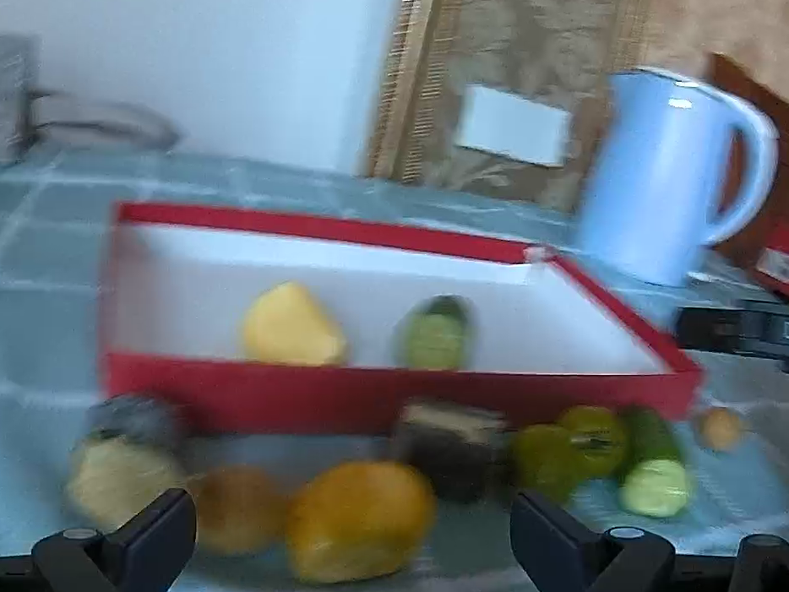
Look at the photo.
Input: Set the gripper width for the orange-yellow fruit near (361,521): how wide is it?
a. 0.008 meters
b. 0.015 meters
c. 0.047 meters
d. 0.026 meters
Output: c
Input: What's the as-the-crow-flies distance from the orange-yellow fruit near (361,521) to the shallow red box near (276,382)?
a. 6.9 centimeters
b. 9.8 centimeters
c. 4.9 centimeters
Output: a
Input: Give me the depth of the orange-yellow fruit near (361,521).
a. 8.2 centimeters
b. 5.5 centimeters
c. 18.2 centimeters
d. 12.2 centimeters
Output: c
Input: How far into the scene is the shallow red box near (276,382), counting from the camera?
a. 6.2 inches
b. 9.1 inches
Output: b
